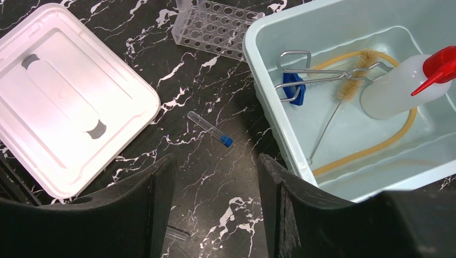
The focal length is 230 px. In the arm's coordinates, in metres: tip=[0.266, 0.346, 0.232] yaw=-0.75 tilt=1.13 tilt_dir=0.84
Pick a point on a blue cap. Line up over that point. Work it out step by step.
Blue cap: at (227, 141)
Going straight down, the gripper lands at: (228, 177)
Gap right in the picture ≈ -0.001 m
Gap up in the picture ≈ 0.055 m
Picture right, in the arm's axes = (cos(yaw), sin(yaw)) = (cos(-0.75), sin(-0.75)) = (0.732, -0.682)
Picture up, in the arm's axes = (-sin(yaw), cos(yaw)) = (0.682, 0.732)
Move = gap right * picture right + gap up * picture up = -0.001 * (0.732, -0.682) + 0.055 * (0.682, 0.732) = (0.037, 0.041) m
Goal = tip + move = (0.266, 0.346) + (0.037, 0.041) = (0.303, 0.387) m
Distance to move = sqrt(0.037^2 + 0.041^2) = 0.055 m
Lined up before moving (within 0.02 m)? 0.055 >= 0.02, so no
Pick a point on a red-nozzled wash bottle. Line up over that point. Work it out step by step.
Red-nozzled wash bottle: at (403, 87)
Going straight down, the gripper lands at: (228, 177)
Gap right in the picture ≈ 0.222 m
Gap up in the picture ≈ 0.101 m
Picture right, in the arm's axes = (cos(yaw), sin(yaw)) = (cos(-0.75), sin(-0.75)) = (0.732, -0.682)
Picture up, in the arm's axes = (-sin(yaw), cos(yaw)) = (0.682, 0.732)
Move = gap right * picture right + gap up * picture up = 0.222 * (0.732, -0.682) + 0.101 * (0.682, 0.732) = (0.231, -0.077) m
Goal = tip + move = (0.266, 0.346) + (0.231, -0.077) = (0.497, 0.269) m
Distance to move = sqrt(0.231^2 + (-0.077)^2) = 0.243 m
Lined up before moving (within 0.02 m)? 0.243 >= 0.02, so no
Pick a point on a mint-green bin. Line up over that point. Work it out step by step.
Mint-green bin: at (404, 28)
Going straight down, the gripper lands at: (228, 177)
Gap right in the picture ≈ 0.275 m
Gap up in the picture ≈ 0.218 m
Picture right, in the arm's axes = (cos(yaw), sin(yaw)) = (cos(-0.75), sin(-0.75)) = (0.732, -0.682)
Picture up, in the arm's axes = (-sin(yaw), cos(yaw)) = (0.682, 0.732)
Move = gap right * picture right + gap up * picture up = 0.275 * (0.732, -0.682) + 0.218 * (0.682, 0.732) = (0.350, -0.028) m
Goal = tip + move = (0.266, 0.346) + (0.350, -0.028) = (0.616, 0.318) m
Distance to move = sqrt(0.350^2 + (-0.028)^2) = 0.351 m
Lined up before moving (within 0.02 m)? 0.351 >= 0.02, so no
